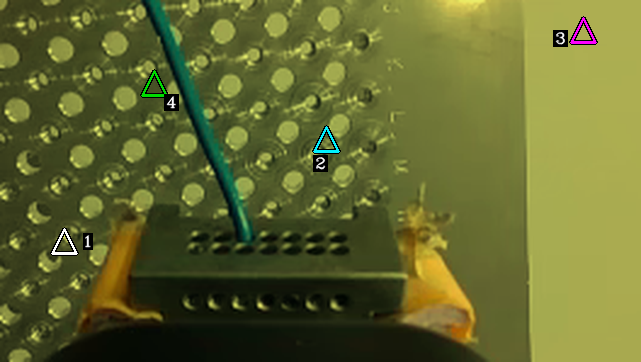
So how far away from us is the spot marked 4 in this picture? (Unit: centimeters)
approximately 26.7 centimeters
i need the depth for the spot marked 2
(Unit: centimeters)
approximately 28.0 centimeters
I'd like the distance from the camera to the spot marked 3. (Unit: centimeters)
approximately 29.7 centimeters
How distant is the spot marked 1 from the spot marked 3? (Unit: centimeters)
approximately 22.0 centimeters
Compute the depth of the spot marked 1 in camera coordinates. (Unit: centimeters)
approximately 27.6 centimeters
